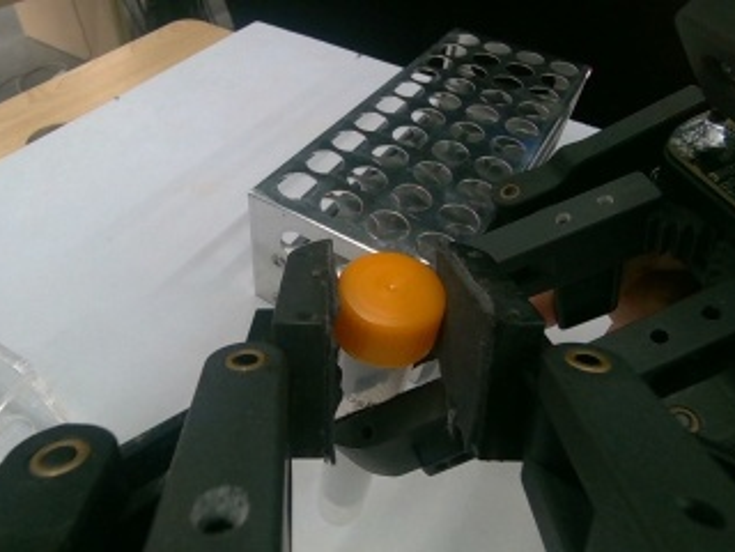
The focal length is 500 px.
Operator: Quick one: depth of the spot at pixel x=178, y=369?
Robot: The camera is 24.3 centimeters from the spot at pixel x=178, y=369.
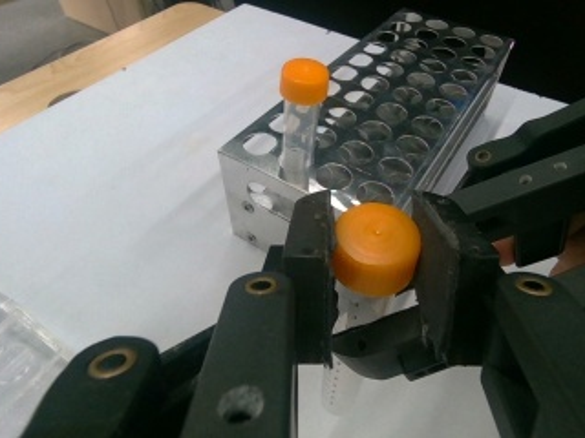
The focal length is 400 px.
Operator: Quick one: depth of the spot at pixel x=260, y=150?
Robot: The camera is 21.9 centimeters from the spot at pixel x=260, y=150.
